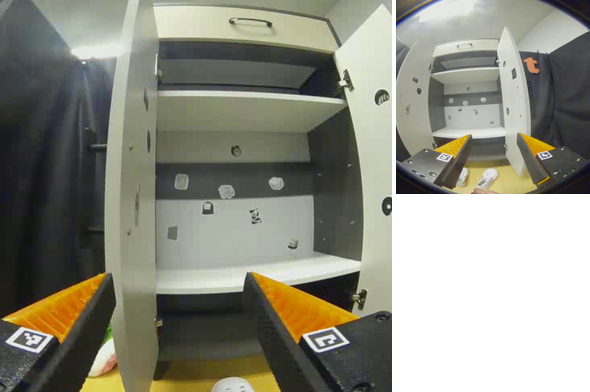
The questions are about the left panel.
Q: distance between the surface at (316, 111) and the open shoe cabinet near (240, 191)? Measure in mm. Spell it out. three hundred twenty-seven millimetres
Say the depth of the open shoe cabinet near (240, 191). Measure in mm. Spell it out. seven hundred twenty-seven millimetres
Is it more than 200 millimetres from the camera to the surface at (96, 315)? no
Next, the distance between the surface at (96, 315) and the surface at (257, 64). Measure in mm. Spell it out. seven hundred thirty-three millimetres
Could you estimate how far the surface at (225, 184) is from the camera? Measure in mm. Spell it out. seven hundred twenty-five millimetres
